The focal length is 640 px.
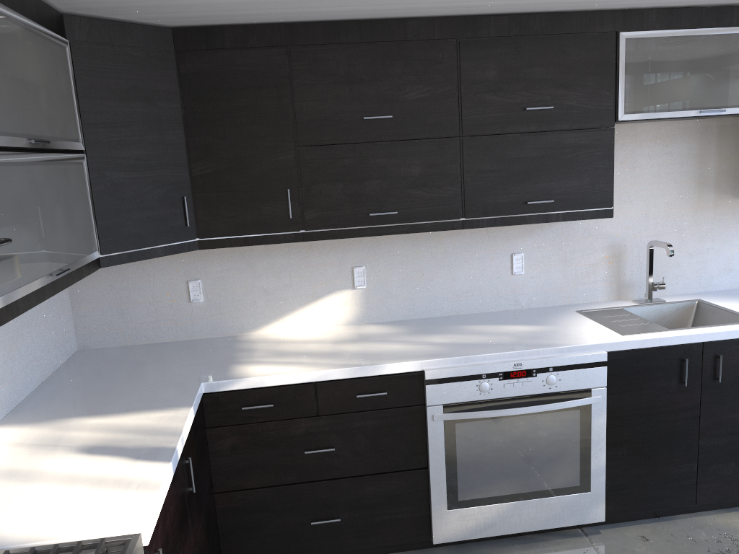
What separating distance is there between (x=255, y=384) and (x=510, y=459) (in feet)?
3.71

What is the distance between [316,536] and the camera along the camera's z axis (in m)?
2.72

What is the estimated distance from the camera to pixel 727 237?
3425 mm

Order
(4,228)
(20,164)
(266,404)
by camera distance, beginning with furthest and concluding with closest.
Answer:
(266,404), (20,164), (4,228)

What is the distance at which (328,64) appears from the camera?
2.68 meters

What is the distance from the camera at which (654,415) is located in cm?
282

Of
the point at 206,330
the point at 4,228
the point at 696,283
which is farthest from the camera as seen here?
the point at 696,283

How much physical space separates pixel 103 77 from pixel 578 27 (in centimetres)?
197

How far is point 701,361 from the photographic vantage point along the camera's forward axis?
9.19ft

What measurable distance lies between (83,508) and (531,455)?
1.82m

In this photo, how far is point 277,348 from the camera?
292cm

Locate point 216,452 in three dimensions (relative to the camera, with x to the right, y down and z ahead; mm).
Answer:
(-619, 673, 2596)

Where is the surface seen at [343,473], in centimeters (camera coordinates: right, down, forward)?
(-11, 78, 268)

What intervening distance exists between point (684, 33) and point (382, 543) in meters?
2.61

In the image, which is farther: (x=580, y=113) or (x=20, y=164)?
(x=580, y=113)

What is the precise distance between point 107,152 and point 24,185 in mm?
663

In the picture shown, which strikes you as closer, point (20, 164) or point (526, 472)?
point (20, 164)

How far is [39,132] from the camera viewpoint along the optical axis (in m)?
1.91

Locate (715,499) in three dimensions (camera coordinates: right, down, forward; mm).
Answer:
(1590, 977, 2940)

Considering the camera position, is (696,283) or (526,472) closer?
(526,472)

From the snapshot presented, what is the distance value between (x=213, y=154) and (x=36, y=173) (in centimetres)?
91

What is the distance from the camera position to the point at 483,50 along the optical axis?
2751mm

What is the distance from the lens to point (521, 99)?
2.81 m
